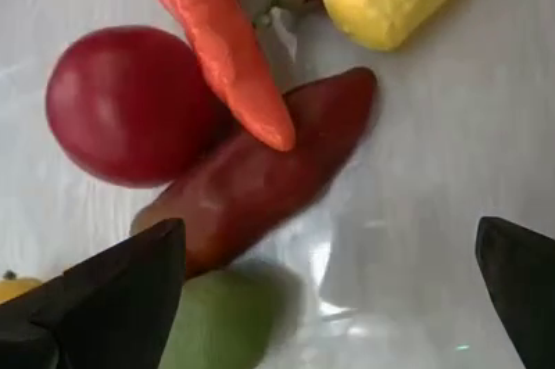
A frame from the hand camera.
1. If you edit the photo so the red fruit seen at [136, 114] and the smooth round green lime trade places, would the red fruit seen at [136, 114] then be on the right or left of the smooth round green lime?
right
2. If you trim the photo inward from its left edge, which gets cut off first, the red fruit seen at [136, 114] or the smooth round green lime?
the red fruit
